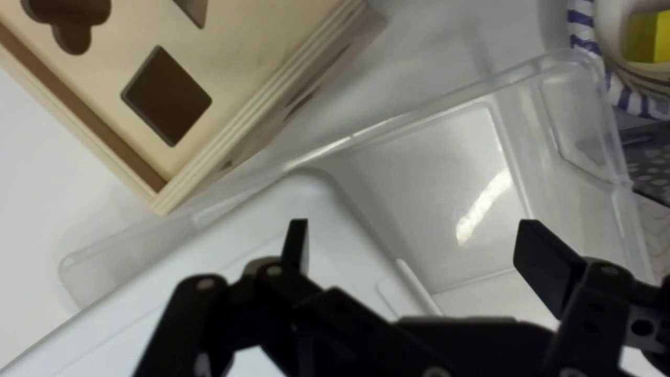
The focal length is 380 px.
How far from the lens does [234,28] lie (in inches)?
6.42

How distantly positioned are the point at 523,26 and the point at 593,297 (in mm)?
212

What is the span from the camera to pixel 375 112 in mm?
293

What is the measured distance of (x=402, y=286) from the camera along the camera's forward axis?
0.196 meters

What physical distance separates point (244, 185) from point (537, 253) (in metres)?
0.230

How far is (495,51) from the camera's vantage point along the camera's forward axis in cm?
25.7

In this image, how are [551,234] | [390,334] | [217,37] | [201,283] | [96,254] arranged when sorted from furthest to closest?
[96,254] → [217,37] → [551,234] → [201,283] → [390,334]

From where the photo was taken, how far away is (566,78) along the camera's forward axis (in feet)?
0.783

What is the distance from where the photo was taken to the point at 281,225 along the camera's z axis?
0.199 meters

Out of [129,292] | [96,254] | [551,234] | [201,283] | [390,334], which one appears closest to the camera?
[390,334]

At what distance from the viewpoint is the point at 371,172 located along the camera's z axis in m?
0.294

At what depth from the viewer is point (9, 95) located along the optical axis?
0.286 m

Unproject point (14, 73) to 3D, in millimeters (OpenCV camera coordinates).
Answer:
(-147, -54, 176)

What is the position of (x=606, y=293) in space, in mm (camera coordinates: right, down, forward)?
(69, 27, 99)

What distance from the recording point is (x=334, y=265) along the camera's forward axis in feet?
0.655

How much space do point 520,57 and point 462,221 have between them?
11.9 cm

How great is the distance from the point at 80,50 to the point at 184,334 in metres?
0.160

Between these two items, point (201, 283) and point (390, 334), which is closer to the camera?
point (390, 334)

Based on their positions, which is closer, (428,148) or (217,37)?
(217,37)

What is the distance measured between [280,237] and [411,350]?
133mm

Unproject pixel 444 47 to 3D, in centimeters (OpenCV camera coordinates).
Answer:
(7.3, -9.8, 26.5)

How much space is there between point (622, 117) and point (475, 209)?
110mm

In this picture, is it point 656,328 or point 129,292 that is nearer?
point 656,328
